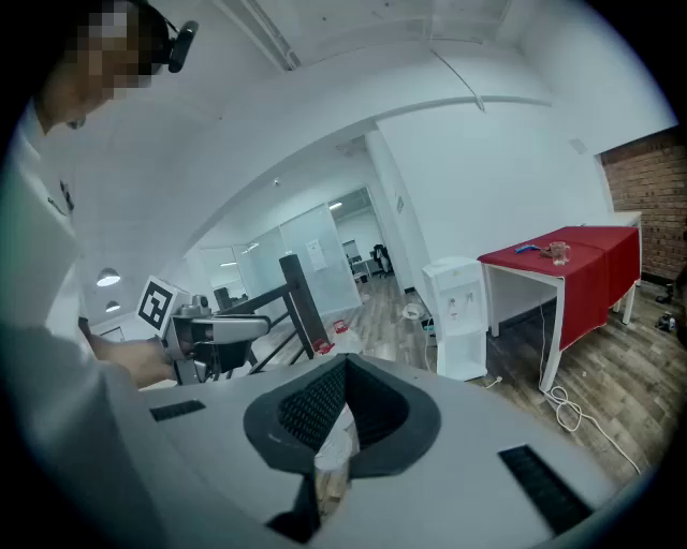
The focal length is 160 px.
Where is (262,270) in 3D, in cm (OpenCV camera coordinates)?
(-217.7, -15.2, 396.4)

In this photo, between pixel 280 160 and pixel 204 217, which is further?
pixel 204 217

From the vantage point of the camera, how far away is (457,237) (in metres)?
1.115

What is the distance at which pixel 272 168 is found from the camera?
138.0cm

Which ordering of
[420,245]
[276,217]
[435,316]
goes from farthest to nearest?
[276,217] > [420,245] > [435,316]

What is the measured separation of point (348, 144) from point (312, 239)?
2172 millimetres

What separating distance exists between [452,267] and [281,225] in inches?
145.47

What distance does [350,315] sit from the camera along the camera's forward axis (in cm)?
311.0

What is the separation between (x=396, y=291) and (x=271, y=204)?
11.750ft

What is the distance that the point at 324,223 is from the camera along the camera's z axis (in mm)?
3382

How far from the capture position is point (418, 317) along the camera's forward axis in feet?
6.741

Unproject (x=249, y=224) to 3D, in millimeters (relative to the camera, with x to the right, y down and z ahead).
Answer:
(-2481, -1340, 3726)

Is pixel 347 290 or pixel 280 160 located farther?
pixel 347 290

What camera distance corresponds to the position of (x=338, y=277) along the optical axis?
3537mm

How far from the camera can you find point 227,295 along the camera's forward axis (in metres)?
2.112

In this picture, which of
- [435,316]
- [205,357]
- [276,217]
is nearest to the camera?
[205,357]

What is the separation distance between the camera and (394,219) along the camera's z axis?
9.635ft

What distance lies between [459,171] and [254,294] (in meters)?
4.580

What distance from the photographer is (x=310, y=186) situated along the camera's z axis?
3208 mm

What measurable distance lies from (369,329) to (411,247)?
1.278 m

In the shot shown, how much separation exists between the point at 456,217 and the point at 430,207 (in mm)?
221

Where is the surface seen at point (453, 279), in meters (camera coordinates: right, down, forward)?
(0.577, 0.015, 0.780)

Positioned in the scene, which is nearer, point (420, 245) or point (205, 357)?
point (205, 357)
